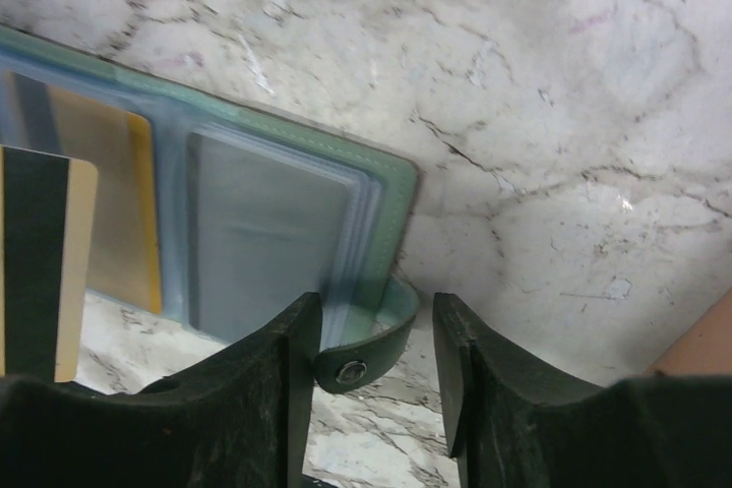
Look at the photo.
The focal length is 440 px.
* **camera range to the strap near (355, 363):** 13.1 centimeters
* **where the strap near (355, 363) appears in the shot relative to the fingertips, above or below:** below
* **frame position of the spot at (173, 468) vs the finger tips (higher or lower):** lower
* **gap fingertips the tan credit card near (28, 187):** 10.0 centimeters
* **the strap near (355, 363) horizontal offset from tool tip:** left 0.6 centimeters
